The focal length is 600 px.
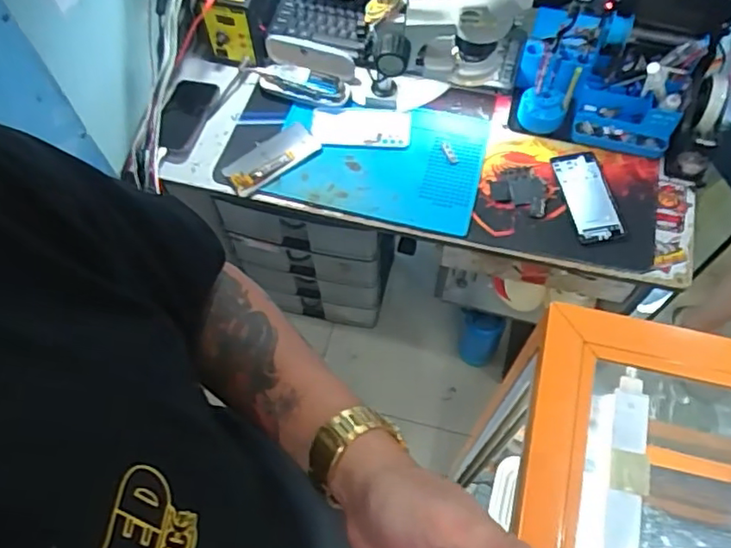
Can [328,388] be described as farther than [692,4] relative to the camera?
No

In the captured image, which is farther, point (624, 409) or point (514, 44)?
point (514, 44)

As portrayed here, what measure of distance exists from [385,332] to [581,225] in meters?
0.78

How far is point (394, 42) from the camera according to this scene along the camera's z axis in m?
0.87

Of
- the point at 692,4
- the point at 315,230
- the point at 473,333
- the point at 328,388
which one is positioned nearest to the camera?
the point at 328,388

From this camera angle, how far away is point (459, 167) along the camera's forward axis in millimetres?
966

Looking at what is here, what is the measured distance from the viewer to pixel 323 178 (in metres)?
0.96

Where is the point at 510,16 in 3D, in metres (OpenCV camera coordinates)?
(0.195, -0.345, 0.806)

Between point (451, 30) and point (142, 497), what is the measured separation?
76.5cm

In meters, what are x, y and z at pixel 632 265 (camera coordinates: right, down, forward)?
(0.390, -0.012, 0.879)

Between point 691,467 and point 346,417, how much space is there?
47.0cm

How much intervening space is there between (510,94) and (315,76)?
327mm

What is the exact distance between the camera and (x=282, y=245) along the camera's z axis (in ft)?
4.18

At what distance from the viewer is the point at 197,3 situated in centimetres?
95.2

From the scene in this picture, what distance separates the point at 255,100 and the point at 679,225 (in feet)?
2.32

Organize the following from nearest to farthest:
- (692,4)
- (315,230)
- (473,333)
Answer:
(692,4), (315,230), (473,333)

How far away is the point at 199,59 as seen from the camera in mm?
1049

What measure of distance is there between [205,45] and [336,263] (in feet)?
1.63

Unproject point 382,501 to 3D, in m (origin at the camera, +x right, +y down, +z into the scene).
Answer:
(0.008, 0.112, 0.296)

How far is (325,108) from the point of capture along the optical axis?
3.301 ft

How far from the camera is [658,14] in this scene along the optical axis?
0.90 m

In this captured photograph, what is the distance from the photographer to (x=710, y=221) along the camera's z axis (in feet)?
4.45

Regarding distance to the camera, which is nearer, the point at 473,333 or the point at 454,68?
the point at 454,68
